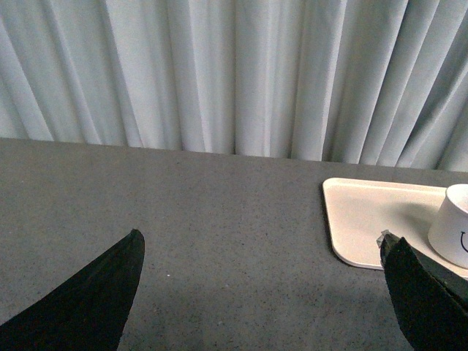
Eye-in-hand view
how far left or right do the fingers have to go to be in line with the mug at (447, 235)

27.5 cm to the right

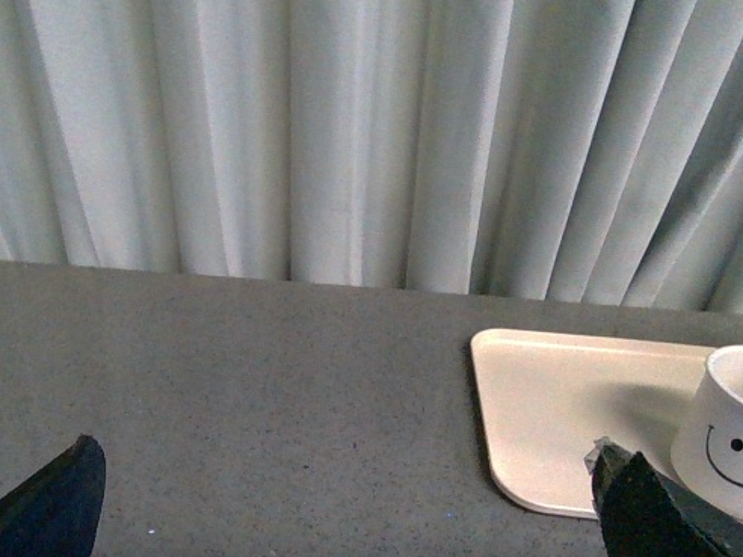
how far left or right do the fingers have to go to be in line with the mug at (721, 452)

27.0 cm to the right

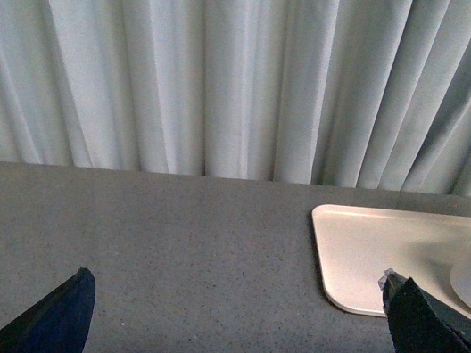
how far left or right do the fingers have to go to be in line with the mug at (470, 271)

27.8 cm to the right

